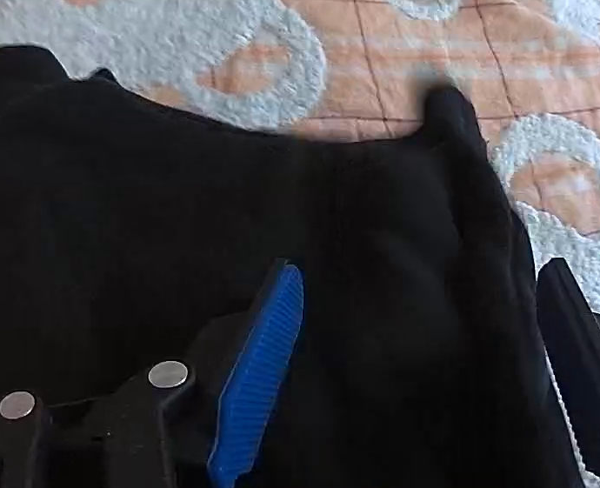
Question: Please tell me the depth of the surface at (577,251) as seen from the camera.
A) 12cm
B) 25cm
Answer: B)

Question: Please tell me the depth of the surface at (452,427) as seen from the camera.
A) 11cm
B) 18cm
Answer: B)

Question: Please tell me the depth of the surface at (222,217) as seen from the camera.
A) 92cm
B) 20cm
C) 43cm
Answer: B)

